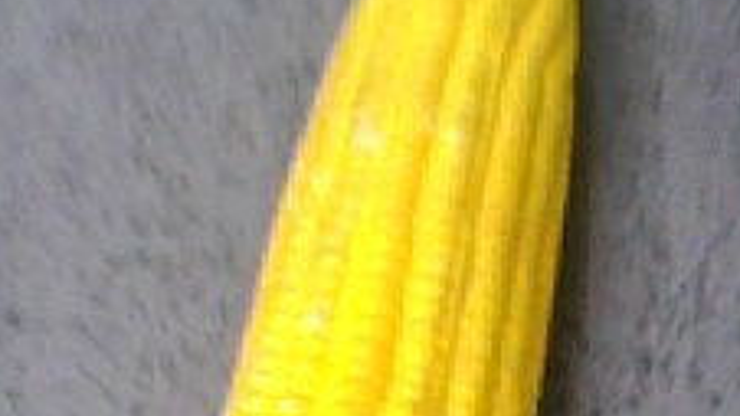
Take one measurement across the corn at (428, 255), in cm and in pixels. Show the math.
Physical size ≈ 4.7 cm
Endpoints: (274, 228), (551, 278)
Size in the image = √((551 − 274)² + (278 − 228)²) = 281 px
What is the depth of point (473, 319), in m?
0.25
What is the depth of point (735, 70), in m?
0.32
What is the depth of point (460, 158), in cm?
26.4
